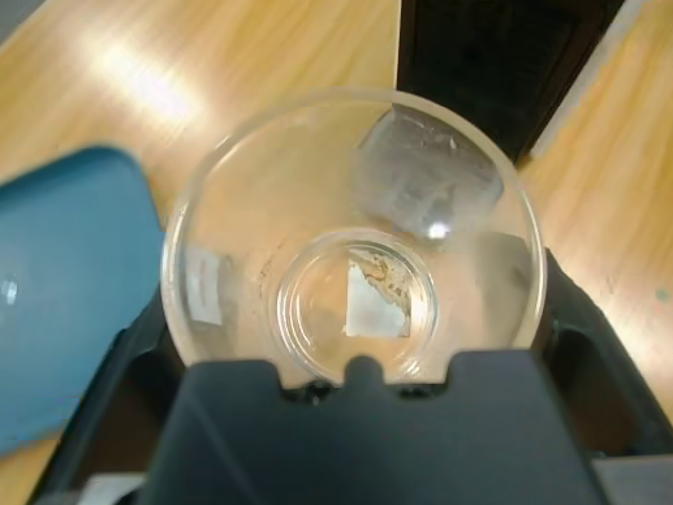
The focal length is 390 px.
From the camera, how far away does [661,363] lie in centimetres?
20.7

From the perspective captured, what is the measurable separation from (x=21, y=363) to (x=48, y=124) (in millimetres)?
177

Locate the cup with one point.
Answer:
(352,234)

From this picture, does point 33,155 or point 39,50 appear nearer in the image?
point 33,155

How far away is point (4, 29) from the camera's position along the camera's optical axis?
1.349 metres

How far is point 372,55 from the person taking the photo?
29.8 centimetres

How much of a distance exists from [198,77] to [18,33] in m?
0.174

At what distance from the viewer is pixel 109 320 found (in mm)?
249

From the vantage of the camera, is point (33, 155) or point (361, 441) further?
point (33, 155)

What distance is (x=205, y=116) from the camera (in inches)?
11.62

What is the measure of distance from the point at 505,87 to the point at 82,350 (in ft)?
0.934

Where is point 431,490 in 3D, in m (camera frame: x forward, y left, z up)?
(0.041, -0.010, -0.026)

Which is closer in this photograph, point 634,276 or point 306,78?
point 634,276

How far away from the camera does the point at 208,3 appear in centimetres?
33.1

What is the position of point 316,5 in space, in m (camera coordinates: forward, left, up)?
(0.319, 0.015, 0.194)

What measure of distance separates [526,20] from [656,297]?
0.178m

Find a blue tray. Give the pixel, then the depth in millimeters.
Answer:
(25, 306), 258 millimeters

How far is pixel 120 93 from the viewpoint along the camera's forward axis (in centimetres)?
31.0

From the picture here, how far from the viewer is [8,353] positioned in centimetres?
24.9
